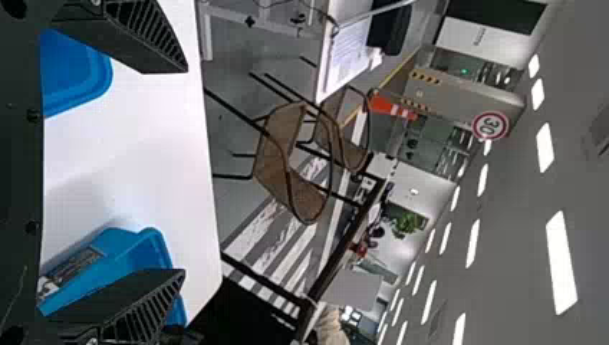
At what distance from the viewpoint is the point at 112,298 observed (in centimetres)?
11.9

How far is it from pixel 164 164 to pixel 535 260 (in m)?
4.394

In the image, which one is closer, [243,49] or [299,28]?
[299,28]

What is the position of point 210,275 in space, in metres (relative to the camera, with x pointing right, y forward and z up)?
(-0.248, 0.813, -0.273)

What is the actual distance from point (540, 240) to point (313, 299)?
3569mm

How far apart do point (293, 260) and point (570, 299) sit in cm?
328.8

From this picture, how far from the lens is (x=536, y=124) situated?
5.655m

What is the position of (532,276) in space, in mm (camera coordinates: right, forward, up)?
(2602, 3524, -1208)

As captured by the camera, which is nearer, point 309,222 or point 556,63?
point 309,222

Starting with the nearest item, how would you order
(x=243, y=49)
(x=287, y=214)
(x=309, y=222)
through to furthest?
(x=309, y=222), (x=243, y=49), (x=287, y=214)

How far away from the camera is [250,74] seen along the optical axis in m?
1.953

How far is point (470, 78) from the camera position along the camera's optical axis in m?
9.484

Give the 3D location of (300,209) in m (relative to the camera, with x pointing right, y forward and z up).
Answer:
(-0.022, 1.695, -0.206)

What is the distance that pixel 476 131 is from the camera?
457.9 cm

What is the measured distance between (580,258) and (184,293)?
352.6 centimetres

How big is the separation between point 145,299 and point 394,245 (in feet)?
34.306

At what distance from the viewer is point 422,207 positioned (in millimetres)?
9991

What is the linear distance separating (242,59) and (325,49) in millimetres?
983

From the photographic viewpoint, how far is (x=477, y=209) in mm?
6910

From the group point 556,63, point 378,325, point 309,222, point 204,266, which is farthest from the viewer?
point 378,325

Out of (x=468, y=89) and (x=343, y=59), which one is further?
(x=468, y=89)

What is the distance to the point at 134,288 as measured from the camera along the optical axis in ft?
0.423

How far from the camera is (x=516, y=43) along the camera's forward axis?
8.481m
